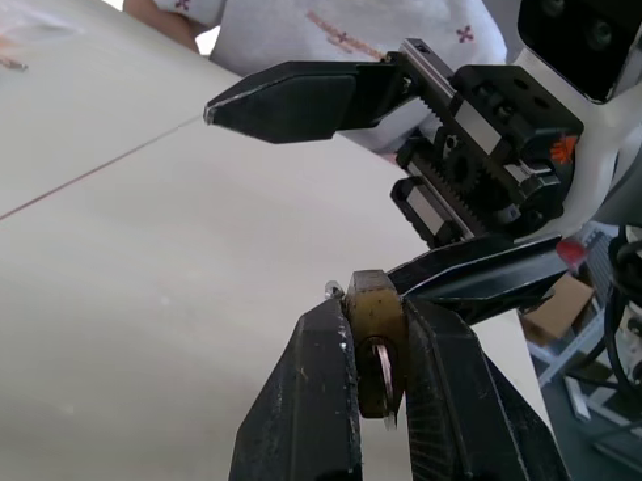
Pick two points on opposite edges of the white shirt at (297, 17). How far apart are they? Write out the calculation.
Real span ≈ 42.9 cm
Opposite edges: (188, 17), (490, 17)
Apparent span = 490 - 188 = 302 px
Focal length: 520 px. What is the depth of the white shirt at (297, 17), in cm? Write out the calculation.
Depth = focal length · real span / apparent span = 520 · 42.9 / 302 = 73.9 cm
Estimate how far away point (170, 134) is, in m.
0.454
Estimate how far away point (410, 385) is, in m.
0.084
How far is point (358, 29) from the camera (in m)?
0.691
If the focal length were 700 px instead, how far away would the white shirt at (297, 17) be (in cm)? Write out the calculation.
Depth = focal length · real span / apparent span = 700 · 42.9 / 302 = 99.4 cm
